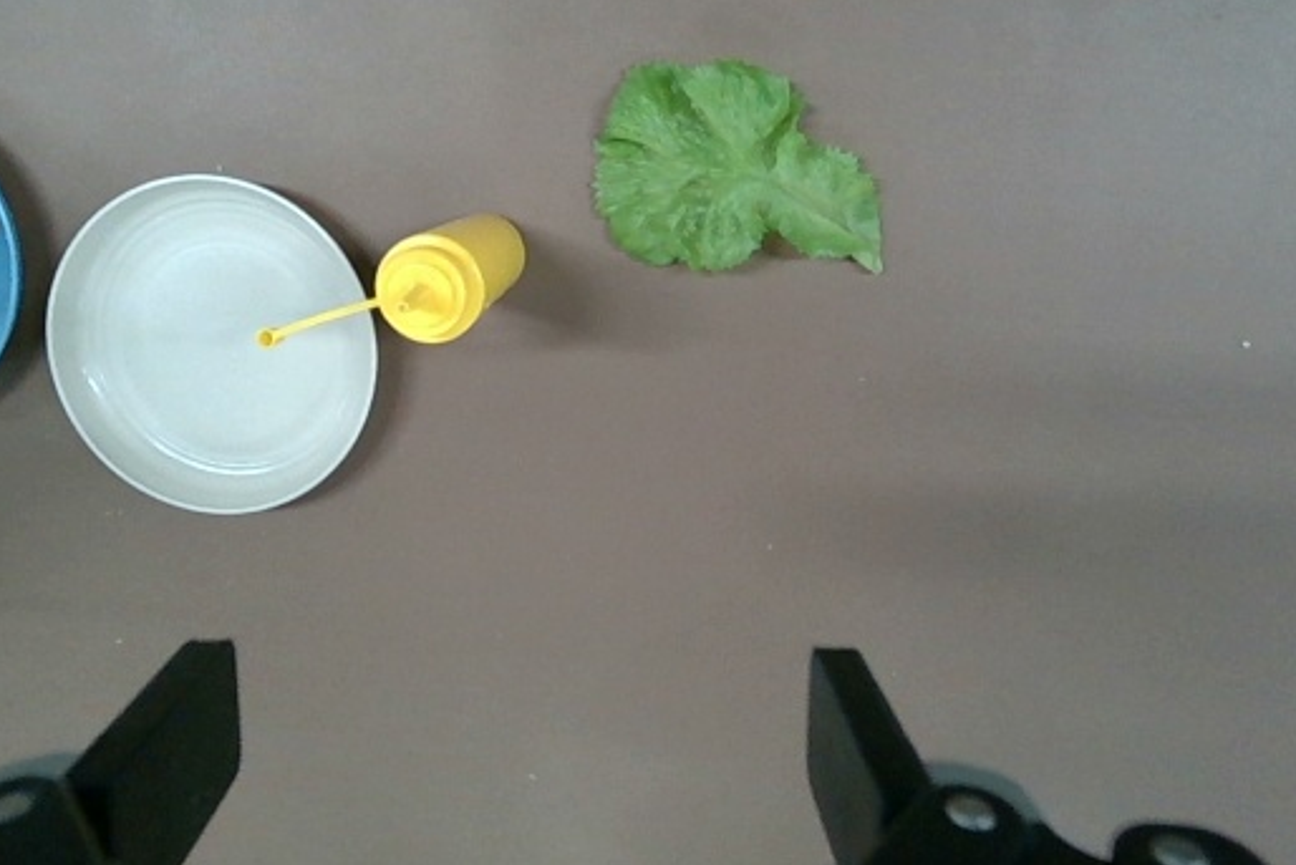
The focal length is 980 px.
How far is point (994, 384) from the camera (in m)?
0.543
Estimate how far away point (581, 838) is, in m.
0.615
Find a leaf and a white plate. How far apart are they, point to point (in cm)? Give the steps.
Leaf: pixel (709, 170), depth ≈ 52.6 cm
White plate: pixel (213, 422), depth ≈ 58.3 cm
Difference across the image ≈ 32.4 cm
Depth difference = 58.3 − 52.6 = 5.7 cm
Straight-line distance = √(difference across the image² + depth difference²) = √(32.4² + 5.7²) = 32.9 cm
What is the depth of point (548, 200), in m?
0.550
